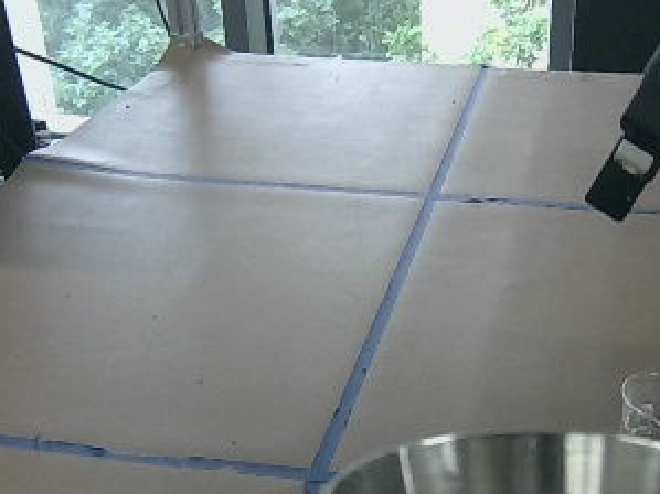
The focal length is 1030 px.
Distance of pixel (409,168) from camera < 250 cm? Yes
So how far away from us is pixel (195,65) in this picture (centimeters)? Roughly 132.1 cm.
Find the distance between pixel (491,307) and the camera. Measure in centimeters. Roughly 75.8 cm from the viewpoint.
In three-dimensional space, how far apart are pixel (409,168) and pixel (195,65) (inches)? Close to 16.9 in.
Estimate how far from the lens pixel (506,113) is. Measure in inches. Its depth is about 44.6 in.
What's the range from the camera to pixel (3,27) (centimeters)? 109.3 cm, roughly.
